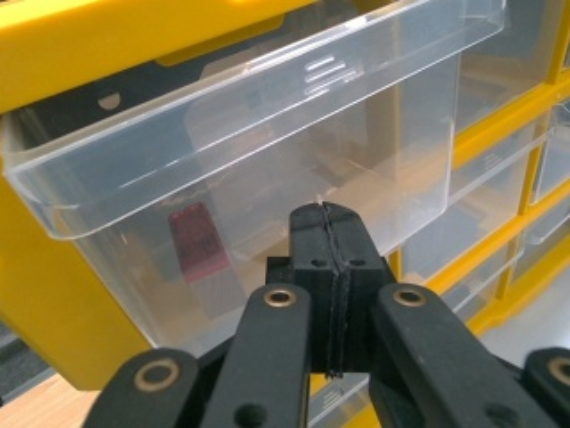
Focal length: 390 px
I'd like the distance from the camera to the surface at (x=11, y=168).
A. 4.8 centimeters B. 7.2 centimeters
B
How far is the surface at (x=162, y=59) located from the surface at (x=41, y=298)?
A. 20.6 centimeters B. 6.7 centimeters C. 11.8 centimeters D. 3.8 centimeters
B
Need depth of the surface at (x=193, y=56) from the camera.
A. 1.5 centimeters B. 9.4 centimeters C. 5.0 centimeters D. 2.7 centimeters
B
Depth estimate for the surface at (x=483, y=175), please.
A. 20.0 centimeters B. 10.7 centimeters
A
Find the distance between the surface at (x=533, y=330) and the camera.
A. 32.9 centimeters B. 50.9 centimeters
A
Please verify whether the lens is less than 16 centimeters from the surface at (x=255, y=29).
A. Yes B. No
A
